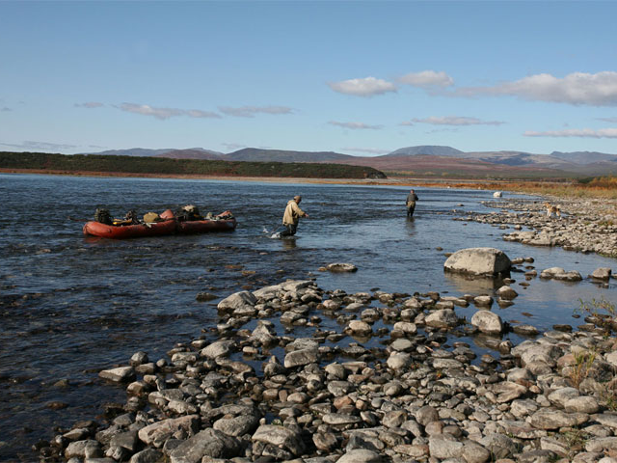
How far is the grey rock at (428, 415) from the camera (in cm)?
591.0
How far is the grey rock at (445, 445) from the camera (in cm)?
515.8
